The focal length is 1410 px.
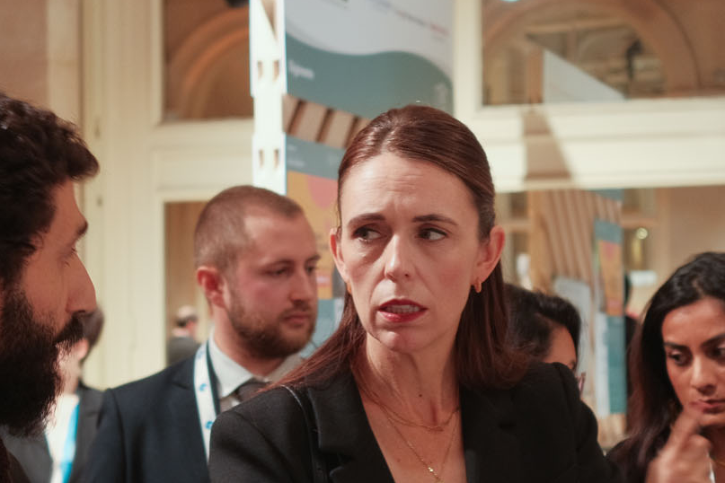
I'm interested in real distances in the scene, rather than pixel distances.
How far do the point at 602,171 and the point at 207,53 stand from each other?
2308 mm

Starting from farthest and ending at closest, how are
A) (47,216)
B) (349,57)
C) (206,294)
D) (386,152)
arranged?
(349,57), (206,294), (386,152), (47,216)

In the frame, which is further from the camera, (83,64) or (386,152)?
(83,64)

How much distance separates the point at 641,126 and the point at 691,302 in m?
3.47

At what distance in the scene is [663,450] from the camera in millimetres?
2943

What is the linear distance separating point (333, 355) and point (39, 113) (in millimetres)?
574

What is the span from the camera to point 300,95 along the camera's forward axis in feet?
14.6

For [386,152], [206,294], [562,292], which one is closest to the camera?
[386,152]

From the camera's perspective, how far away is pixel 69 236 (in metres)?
1.70

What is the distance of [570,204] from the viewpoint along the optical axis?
6418 millimetres

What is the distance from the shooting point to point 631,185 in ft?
21.1

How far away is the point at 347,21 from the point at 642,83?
2096 mm

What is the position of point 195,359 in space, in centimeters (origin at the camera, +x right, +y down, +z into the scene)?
(-39, 28, 333)

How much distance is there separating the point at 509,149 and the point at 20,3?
7.67ft

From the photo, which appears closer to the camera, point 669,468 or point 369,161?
point 369,161

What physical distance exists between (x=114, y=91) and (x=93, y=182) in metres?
0.48

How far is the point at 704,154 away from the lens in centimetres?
630

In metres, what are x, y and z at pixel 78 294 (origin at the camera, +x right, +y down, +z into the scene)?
(-0.35, 0.07, 1.75)

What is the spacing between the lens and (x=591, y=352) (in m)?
6.13

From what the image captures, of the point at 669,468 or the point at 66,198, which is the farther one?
the point at 669,468

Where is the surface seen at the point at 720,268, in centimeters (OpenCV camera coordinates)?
(78, 6, 308)

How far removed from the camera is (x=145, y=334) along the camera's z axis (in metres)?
6.74

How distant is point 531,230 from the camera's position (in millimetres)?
6411
